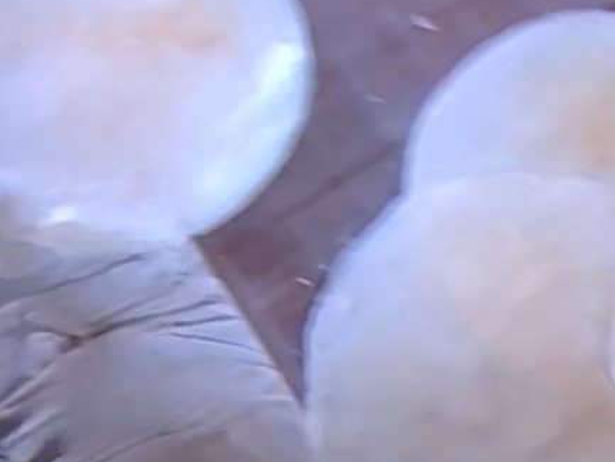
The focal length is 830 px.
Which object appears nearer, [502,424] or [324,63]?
[502,424]

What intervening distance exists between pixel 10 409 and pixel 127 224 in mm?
187

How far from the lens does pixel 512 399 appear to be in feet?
2.219

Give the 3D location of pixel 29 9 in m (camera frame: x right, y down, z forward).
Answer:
(-0.297, -0.237, 0.874)

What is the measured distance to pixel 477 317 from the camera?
704 millimetres

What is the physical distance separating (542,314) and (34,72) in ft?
1.770

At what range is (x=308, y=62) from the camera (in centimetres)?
80.6

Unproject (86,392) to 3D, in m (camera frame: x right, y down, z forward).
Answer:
(-0.190, 0.139, 0.714)

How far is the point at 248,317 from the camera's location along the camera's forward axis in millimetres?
732

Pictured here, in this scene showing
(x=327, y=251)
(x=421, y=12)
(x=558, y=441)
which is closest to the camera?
(x=558, y=441)

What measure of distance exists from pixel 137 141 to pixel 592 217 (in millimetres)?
419

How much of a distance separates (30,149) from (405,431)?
0.427 m

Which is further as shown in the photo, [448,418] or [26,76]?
[26,76]

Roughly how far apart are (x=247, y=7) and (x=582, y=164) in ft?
1.185

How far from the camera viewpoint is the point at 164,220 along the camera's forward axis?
0.750 m

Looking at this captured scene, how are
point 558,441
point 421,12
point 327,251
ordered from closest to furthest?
point 558,441 → point 327,251 → point 421,12

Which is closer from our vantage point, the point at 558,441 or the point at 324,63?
the point at 558,441

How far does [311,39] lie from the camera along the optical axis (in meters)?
0.816

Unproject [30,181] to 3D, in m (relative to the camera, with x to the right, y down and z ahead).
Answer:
(-0.260, -0.046, 0.773)

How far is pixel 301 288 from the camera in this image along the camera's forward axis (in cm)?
73.3

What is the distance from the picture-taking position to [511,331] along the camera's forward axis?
698 mm

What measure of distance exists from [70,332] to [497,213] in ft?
1.321

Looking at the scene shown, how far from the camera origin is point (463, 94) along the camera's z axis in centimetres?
80.5
